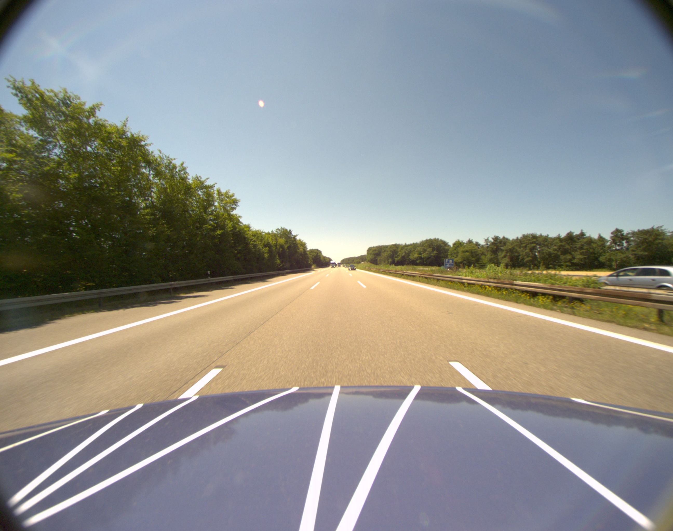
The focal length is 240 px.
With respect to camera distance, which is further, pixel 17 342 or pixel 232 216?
pixel 232 216

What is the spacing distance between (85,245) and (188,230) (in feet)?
22.8

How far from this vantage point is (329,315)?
7639 mm

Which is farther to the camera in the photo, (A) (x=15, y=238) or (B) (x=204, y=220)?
(B) (x=204, y=220)

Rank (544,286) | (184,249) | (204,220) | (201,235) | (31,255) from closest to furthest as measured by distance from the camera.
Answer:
(544,286), (31,255), (184,249), (201,235), (204,220)

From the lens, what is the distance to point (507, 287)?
31.8ft

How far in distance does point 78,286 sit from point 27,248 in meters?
2.24

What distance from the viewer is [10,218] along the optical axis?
8.43 metres

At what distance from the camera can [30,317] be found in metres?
8.73

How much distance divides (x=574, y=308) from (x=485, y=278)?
4.39 meters

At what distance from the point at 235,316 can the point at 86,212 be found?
10.00m

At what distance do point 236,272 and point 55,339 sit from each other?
19.5 m

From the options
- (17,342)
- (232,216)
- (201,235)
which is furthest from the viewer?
(232,216)

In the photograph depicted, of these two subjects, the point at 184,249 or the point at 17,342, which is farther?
the point at 184,249

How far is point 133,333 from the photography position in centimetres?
621

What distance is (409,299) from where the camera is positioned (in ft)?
35.0

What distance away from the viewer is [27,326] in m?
7.62

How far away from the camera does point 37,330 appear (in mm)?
6750

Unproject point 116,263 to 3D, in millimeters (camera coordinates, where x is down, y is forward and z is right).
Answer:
(-261, 12302, -11493)

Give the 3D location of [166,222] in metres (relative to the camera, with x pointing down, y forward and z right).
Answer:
(-3.20, 16.53, -11.98)

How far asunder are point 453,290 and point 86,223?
61.0ft

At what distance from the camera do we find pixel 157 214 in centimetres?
1631

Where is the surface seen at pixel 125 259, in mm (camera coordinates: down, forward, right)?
(-481, 12756, -11482)
